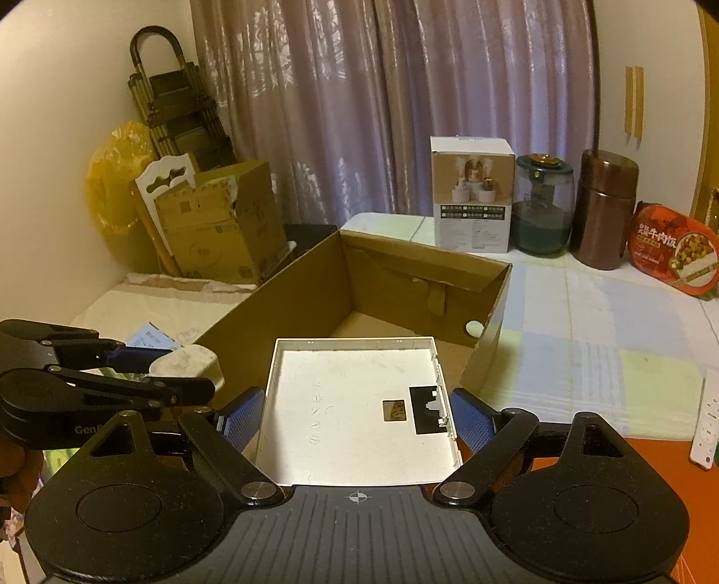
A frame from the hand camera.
The photo places the point at <248, 468> at a depth of 2.4 in.
The camera is separated from the flat white plastic tray lid at <359, 410> by 5.5 in.
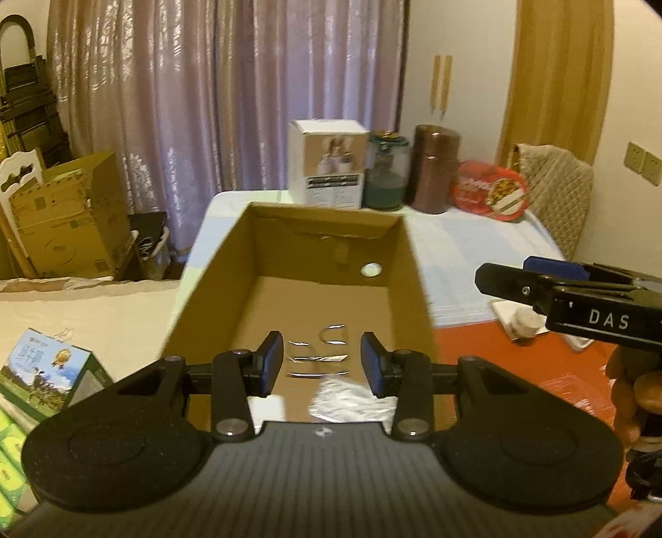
The photo places the point at <542, 114> at a depth of 25.7 in.
The camera is separated from the point at <439, 138> by 23.4 in.
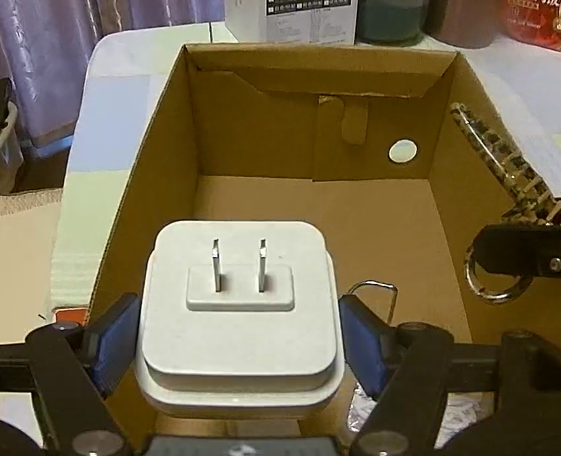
The photo places the clip at <510, 169> at a depth of 6.7 in.
The camera is separated from the open cardboard box at <150, 136> by 10.4 in.
